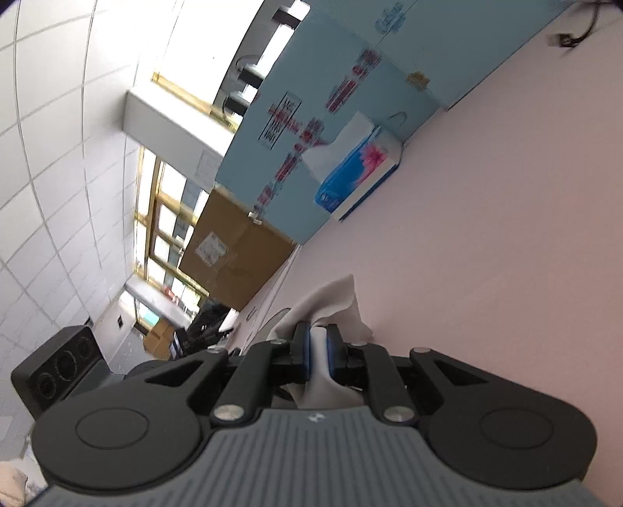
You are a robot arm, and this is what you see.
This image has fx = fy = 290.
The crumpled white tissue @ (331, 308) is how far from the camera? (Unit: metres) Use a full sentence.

Along the camera's viewing axis, the crumpled white tissue @ (331, 308) is 0.149 m out.

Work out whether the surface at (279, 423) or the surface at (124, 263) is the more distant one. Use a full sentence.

Between the surface at (279, 423) and the surface at (124, 263), the one lying at greater depth is the surface at (124, 263).

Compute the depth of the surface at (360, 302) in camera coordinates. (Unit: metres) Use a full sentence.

As far as I can tell, the surface at (360, 302) is 0.254 m from the camera.

